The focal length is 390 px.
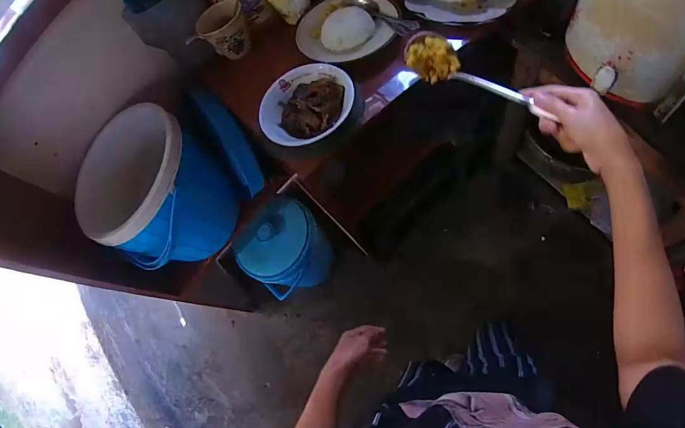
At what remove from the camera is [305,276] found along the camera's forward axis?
3.958 feet

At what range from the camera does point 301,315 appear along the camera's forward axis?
1451 millimetres

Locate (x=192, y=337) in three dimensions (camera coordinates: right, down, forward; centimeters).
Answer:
(-65.8, 49.0, 152.9)

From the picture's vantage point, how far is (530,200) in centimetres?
119.6

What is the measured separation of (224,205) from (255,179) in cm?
15.3

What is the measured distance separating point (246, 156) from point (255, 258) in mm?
396

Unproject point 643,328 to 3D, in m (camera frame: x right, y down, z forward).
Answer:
(0.286, 0.101, 0.282)

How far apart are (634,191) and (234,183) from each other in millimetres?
911

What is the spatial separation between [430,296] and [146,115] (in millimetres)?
1017

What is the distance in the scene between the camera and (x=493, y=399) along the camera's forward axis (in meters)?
0.365

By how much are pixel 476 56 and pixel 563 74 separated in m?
0.226

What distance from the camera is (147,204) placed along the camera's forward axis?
68.7 centimetres

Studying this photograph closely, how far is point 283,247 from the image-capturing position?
1142 millimetres

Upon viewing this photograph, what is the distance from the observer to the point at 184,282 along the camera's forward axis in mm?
1018

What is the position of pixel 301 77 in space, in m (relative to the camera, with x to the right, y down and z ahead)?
(-0.078, -0.239, 0.656)

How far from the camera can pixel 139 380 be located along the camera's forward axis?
144.3cm

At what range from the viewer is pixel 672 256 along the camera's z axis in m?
0.688
